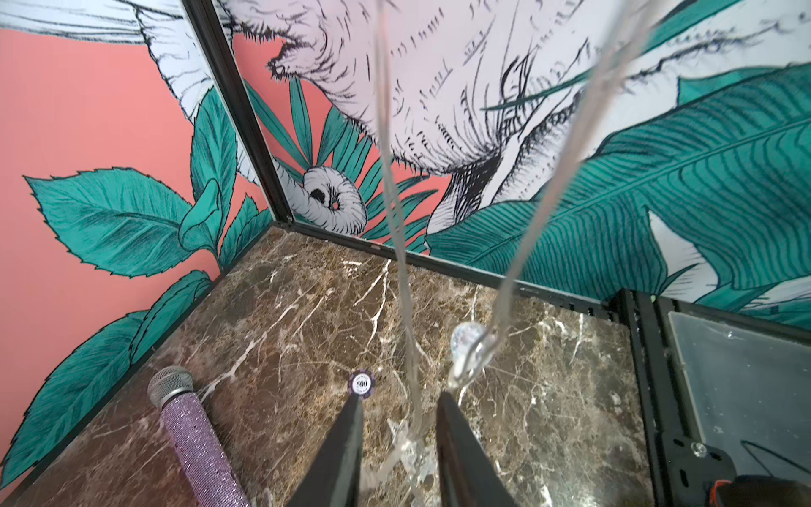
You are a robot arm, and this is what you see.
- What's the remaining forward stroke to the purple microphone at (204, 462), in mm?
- 127 mm.
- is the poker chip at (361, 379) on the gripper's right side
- No.
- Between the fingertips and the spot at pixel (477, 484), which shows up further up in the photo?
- The fingertips.
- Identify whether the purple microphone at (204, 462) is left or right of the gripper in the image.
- Left.
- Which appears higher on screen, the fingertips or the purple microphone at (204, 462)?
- The fingertips.
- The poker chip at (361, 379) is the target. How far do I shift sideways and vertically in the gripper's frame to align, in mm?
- Left by 54 mm, down by 264 mm.
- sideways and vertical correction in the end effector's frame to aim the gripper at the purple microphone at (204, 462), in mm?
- Left by 226 mm, down by 272 mm.
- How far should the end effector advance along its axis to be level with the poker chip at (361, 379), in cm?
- 23 cm.
